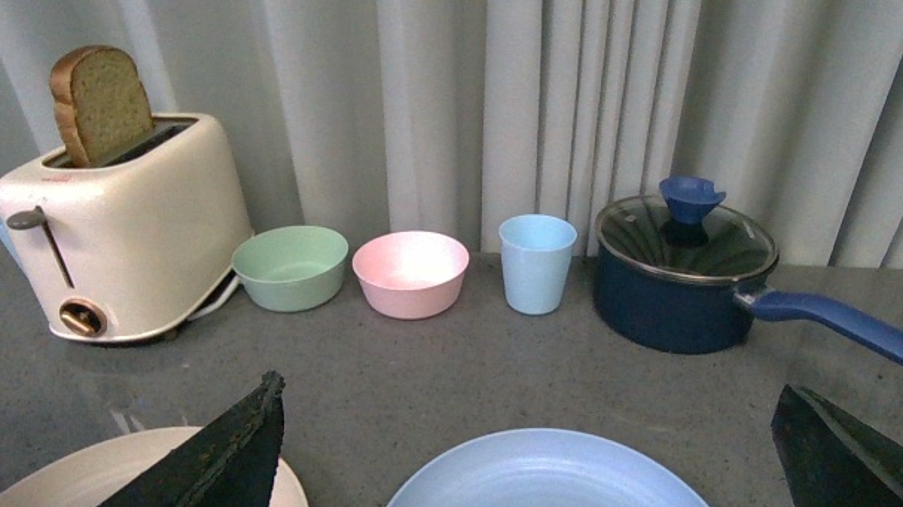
**Operator question: is the cream plate located at (x=48, y=500) to the gripper's left in this view? True or false?**
True.

**what's the forward distance to the cream plate located at (x=48, y=500) from the fingertips along the approach axis
Measure in cm.**
About 17.6 cm.

**Looking at this wrist-camera photo, should the end effector go up or down to be pointed right at the cream plate located at (x=48, y=500)?**
Down.

